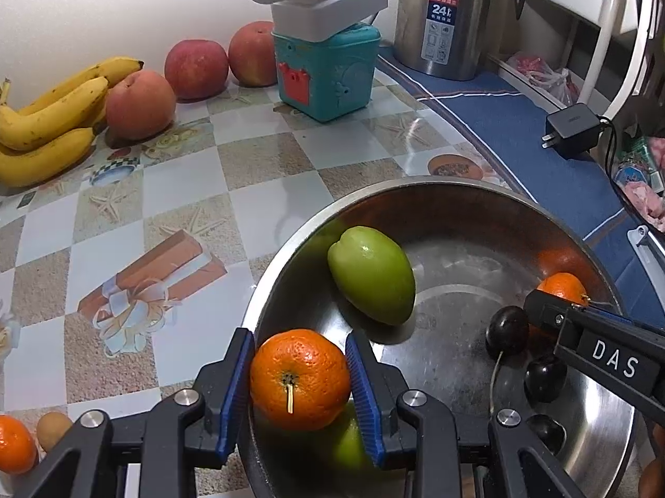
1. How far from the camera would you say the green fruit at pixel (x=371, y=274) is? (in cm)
14.8 cm
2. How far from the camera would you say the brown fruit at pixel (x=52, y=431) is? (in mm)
112 mm
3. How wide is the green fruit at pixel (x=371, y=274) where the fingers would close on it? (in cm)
3.7 cm
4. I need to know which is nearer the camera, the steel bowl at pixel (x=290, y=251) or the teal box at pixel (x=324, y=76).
the steel bowl
